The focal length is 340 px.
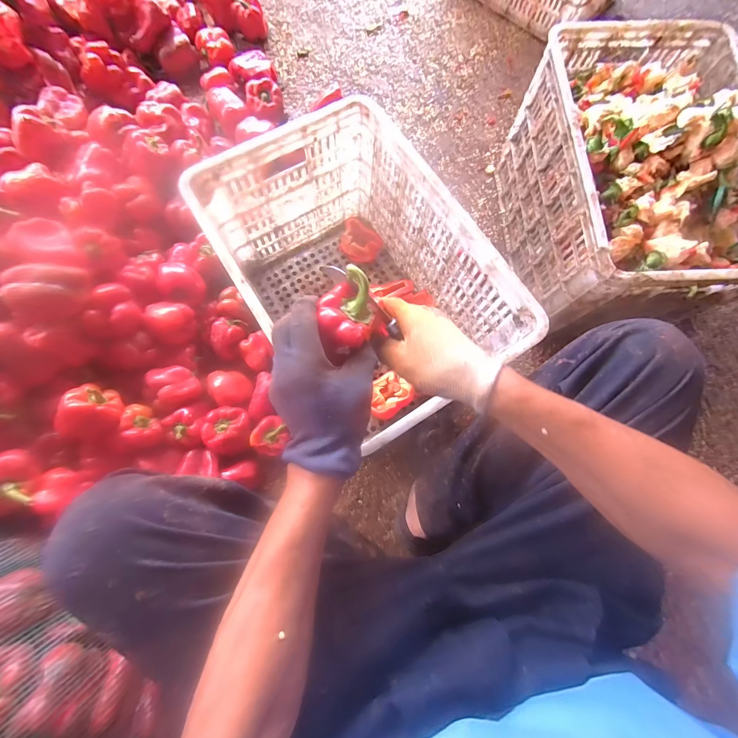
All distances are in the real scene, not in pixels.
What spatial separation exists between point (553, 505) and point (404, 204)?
1.775 feet

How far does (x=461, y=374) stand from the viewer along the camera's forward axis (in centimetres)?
30.1

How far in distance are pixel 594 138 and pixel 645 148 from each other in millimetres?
82

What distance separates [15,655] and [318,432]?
58.9 cm

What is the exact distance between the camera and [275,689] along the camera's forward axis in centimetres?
27.1

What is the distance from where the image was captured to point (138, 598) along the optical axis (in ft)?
0.922

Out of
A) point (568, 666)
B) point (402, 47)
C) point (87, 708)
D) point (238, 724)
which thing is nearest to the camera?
point (238, 724)

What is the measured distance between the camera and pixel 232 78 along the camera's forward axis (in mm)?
843

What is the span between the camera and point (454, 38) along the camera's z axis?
93.0cm

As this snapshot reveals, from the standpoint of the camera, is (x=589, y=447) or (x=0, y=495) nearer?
(x=589, y=447)

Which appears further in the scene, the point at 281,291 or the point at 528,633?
the point at 281,291

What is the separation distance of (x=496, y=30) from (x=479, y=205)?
0.547 m

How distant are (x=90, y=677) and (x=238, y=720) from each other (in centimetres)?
44.6

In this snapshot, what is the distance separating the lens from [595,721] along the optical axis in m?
0.229

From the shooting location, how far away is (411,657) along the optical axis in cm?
34.2

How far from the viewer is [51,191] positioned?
0.651 metres

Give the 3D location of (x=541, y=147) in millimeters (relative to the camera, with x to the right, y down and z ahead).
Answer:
(334, -428, 649)

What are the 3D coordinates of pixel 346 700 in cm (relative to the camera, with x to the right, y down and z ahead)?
(-2.2, 33.4, 33.8)

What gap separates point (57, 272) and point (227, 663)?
23.45 inches

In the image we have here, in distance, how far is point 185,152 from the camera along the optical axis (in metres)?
0.723

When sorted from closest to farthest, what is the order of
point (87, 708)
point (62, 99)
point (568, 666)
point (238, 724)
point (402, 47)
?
point (238, 724)
point (568, 666)
point (87, 708)
point (62, 99)
point (402, 47)

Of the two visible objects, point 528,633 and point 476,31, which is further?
point 476,31

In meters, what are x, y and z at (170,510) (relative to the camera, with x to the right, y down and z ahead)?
(-0.182, 0.130, 0.309)
